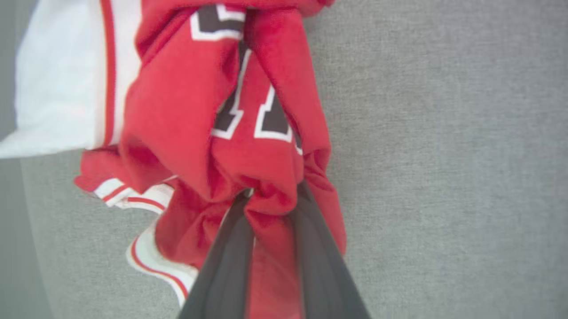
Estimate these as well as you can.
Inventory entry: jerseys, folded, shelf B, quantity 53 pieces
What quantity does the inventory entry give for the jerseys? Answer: 53 pieces
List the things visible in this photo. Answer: Red and white garment, grey surface, dark gripper jaws
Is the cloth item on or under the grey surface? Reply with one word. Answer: On
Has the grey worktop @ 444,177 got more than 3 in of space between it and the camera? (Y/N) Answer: Y.
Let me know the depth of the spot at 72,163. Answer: ~6.5 in.
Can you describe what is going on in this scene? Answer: A crumpled red garment with white and red striped trim and dark lettering outlined in white lies on a grey surface. The two dark jaws of a gripper reach in from the bottom edge and are at the fabric. The right side of the surface is mostly empty.
